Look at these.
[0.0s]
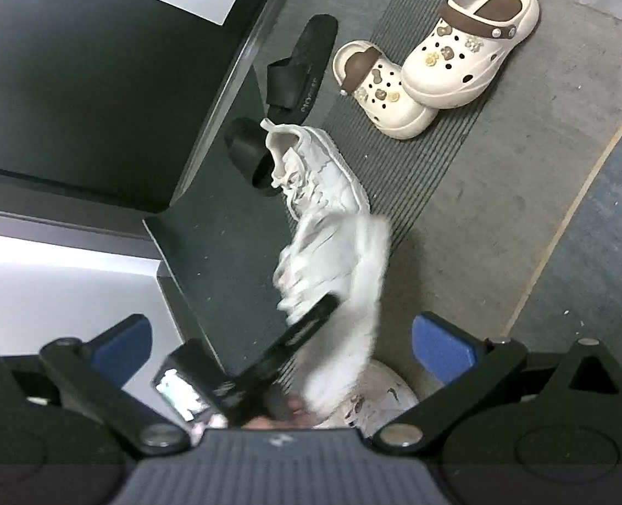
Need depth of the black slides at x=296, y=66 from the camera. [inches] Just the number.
32.1
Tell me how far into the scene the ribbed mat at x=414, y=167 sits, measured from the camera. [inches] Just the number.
25.1
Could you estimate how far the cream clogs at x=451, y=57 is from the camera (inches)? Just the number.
19.1
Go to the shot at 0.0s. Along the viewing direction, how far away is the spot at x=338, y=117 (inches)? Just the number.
30.5
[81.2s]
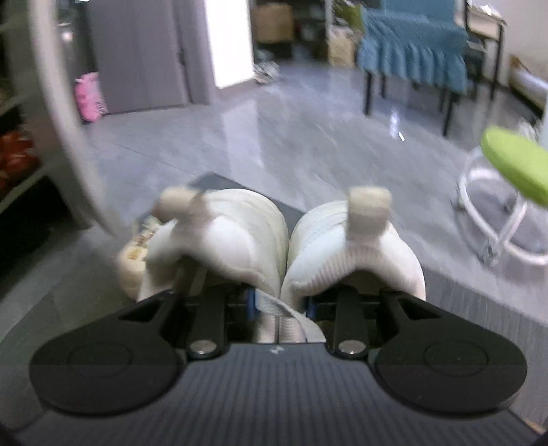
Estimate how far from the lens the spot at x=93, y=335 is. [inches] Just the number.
2.1
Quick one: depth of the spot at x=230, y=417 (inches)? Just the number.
1.5
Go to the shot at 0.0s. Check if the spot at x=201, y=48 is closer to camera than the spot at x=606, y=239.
No.
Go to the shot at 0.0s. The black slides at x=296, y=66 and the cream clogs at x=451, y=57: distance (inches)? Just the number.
16.7
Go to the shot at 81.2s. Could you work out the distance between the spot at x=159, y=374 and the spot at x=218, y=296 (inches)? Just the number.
1.7
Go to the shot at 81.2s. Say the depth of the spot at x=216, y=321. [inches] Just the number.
2.8
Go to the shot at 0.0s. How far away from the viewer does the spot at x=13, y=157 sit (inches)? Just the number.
35.9
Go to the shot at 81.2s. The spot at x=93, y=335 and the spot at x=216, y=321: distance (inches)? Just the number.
1.5
